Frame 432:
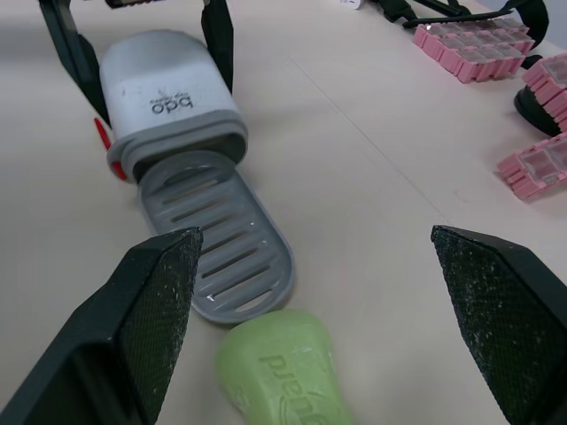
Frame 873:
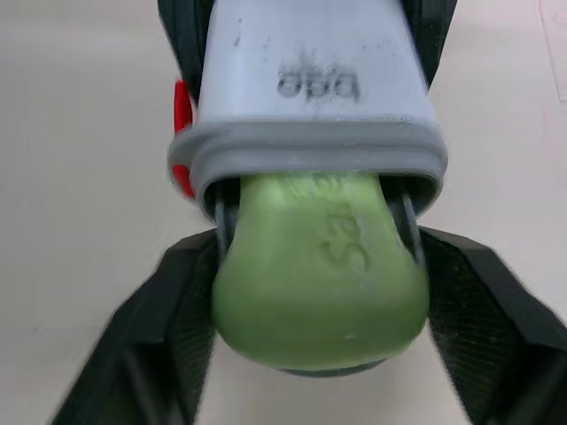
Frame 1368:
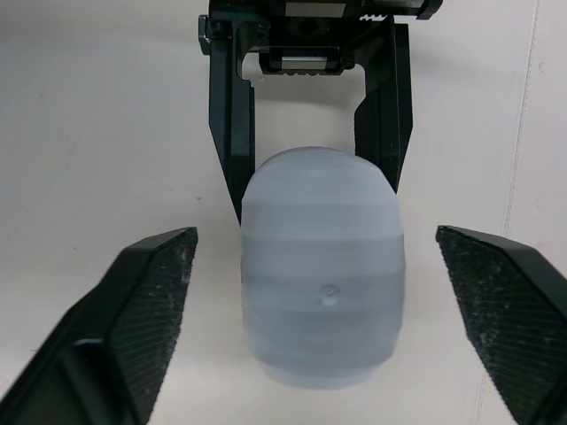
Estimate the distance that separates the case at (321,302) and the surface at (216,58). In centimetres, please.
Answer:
around 9.6 centimeters
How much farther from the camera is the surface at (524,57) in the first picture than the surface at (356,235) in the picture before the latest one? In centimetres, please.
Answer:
29.6 centimeters
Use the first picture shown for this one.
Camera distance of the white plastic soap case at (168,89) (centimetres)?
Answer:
around 16.9 centimeters
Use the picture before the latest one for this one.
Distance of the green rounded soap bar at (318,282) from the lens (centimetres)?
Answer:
around 6.9 centimeters
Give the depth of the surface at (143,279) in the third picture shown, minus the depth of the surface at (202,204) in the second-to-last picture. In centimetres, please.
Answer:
-2.2 centimeters
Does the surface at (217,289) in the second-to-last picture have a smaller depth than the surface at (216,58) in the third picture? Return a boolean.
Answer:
true
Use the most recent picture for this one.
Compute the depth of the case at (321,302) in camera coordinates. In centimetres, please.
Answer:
around 9.5 centimeters
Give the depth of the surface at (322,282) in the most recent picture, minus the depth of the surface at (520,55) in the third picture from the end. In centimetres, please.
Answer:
-27.3 centimeters
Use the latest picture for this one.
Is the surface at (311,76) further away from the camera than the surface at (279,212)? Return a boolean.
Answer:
true
